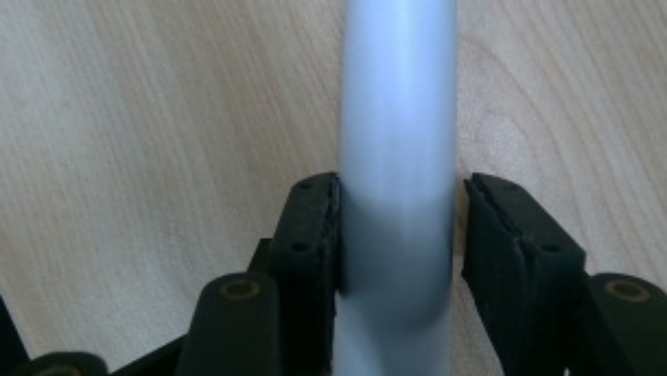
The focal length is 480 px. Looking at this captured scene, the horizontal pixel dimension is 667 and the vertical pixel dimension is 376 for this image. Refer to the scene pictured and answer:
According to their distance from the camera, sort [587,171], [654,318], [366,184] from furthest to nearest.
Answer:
[587,171], [366,184], [654,318]

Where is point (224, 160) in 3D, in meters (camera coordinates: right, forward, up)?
(-0.027, 0.119, 0.007)

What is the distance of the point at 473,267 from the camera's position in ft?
0.296

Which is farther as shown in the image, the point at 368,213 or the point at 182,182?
the point at 182,182

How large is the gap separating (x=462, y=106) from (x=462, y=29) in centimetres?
1.8

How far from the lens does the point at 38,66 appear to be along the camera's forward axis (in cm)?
12.2

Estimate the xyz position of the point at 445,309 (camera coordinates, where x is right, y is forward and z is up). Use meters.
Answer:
(0.022, 0.091, -0.023)

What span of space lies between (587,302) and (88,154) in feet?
0.379

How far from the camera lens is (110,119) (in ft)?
0.398

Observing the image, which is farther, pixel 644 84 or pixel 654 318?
pixel 644 84

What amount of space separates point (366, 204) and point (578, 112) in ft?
0.197

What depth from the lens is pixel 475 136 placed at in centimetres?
11.2

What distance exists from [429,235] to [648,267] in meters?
0.063

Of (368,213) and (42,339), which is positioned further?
(42,339)

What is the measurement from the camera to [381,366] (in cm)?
9.0

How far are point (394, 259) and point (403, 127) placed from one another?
24mm

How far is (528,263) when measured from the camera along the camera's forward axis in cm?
7.0

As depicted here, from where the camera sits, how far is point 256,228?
120mm

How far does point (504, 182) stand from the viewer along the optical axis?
9.0 cm

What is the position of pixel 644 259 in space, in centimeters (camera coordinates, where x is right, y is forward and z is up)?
(7.5, 11.0, -1.7)

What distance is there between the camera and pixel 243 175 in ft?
0.391

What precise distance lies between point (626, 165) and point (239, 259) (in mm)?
97

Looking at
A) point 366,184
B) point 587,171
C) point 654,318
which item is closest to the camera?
point 654,318
